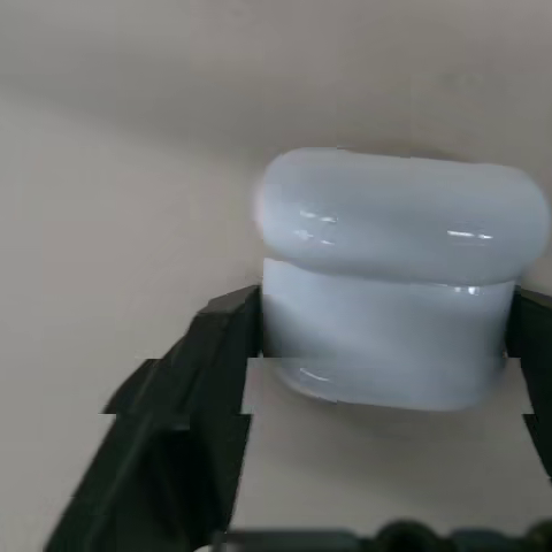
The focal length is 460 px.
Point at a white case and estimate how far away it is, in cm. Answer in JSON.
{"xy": [400, 289], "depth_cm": 8.5}
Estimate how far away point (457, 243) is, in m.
0.078
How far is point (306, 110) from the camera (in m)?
0.098
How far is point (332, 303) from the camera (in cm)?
8.7
